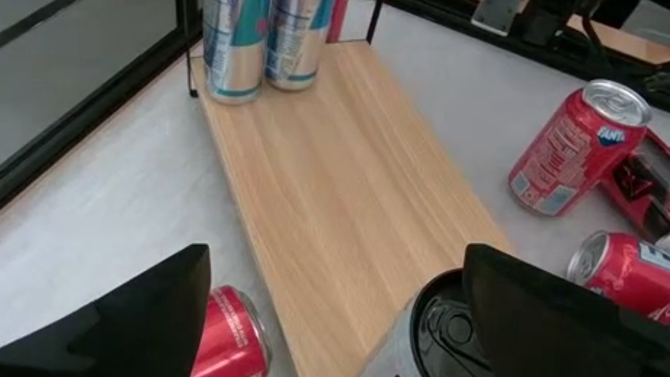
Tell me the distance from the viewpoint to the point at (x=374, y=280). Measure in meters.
0.341 m
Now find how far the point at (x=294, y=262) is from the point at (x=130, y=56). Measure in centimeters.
174.2 cm
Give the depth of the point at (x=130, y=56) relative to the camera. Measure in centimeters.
178.2 cm
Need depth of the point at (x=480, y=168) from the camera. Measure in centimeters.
49.9 cm
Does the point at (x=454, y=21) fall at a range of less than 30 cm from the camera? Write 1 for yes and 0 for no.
0
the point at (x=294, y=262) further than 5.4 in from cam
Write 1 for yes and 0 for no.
1
